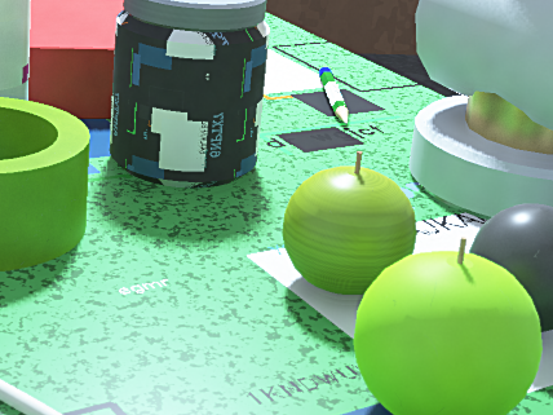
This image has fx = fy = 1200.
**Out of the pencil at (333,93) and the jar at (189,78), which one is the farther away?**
The pencil.

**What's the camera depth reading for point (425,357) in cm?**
42.3cm.

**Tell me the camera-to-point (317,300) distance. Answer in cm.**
54.5cm.

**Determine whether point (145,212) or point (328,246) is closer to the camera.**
Point (328,246).

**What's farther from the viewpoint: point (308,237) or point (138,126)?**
Point (138,126).

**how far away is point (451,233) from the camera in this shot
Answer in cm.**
62.9cm.

